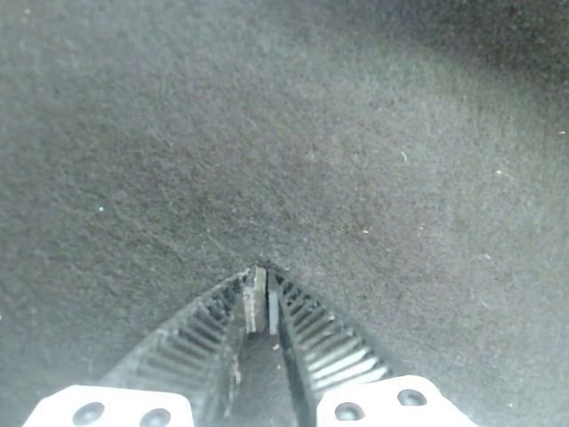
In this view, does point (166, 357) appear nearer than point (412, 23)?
Yes

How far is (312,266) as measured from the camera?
128mm

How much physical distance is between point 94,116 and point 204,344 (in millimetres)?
71

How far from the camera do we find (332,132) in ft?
0.401

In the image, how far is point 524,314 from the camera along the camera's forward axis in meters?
0.135

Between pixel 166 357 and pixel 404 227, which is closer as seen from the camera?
pixel 166 357

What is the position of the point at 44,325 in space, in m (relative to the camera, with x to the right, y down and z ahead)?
(-0.071, 0.036, 0.123)

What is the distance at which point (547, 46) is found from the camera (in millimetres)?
124

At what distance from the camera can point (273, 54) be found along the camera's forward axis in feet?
0.385

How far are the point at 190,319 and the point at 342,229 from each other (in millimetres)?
53

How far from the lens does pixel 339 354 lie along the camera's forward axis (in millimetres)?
95

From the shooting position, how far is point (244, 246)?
0.410 feet

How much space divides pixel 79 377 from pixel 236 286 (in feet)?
0.189

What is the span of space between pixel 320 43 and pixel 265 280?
7.3cm

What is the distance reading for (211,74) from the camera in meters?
0.117

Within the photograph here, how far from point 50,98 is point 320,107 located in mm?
77

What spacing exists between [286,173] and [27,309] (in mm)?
88

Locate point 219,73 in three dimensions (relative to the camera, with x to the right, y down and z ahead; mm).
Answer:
(-18, -39, 117)

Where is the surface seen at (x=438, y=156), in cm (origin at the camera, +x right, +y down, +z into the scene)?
(4.9, -1.6, 12.6)

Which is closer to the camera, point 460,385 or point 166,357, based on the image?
point 166,357

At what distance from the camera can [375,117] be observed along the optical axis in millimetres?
123
